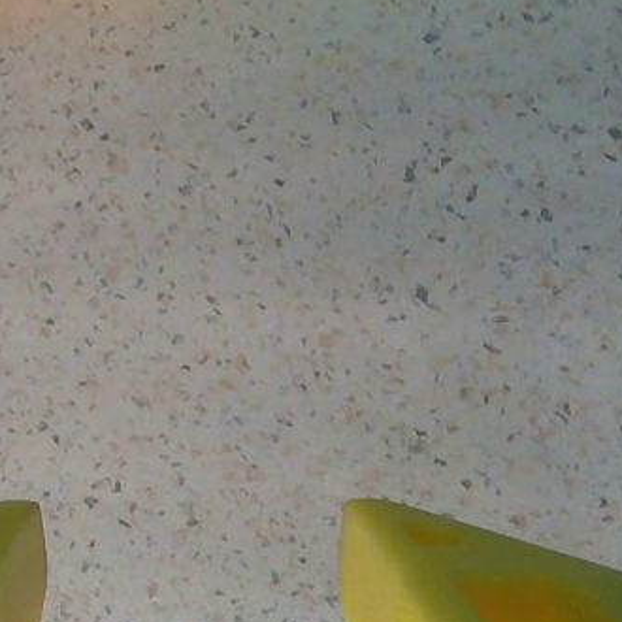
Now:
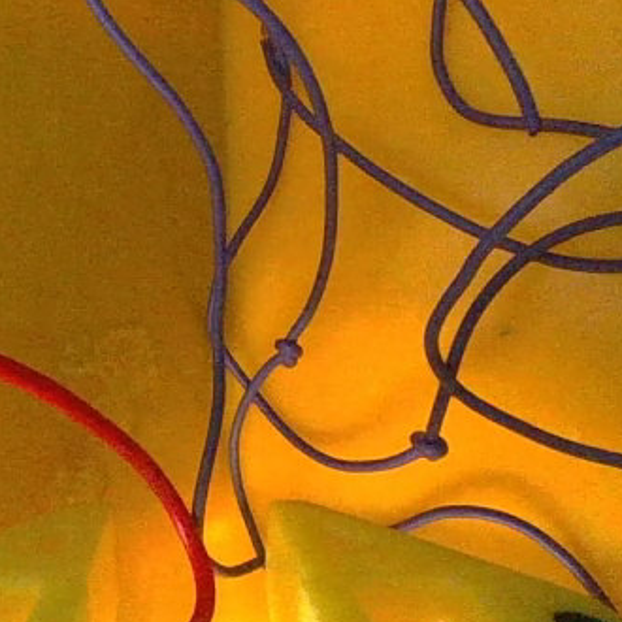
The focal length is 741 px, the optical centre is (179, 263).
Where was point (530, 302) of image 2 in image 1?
out of view
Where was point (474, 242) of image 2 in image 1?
out of view
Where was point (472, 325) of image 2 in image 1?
out of view
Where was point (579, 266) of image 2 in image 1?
out of view
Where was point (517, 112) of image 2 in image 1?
out of view
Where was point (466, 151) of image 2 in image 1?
out of view
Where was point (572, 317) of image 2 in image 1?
out of view
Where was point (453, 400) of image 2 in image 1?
out of view
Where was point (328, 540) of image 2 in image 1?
on the gripper
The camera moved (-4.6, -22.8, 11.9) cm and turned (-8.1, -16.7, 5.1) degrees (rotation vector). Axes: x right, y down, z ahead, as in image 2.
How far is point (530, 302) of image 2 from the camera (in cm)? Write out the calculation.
Same point in image 1: out of view, so can't triangulate
Estimated depth ~ 10.7 cm
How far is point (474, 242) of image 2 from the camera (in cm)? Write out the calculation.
Same point in image 1: out of view, so can't triangulate
Estimated depth ~ 11.2 cm
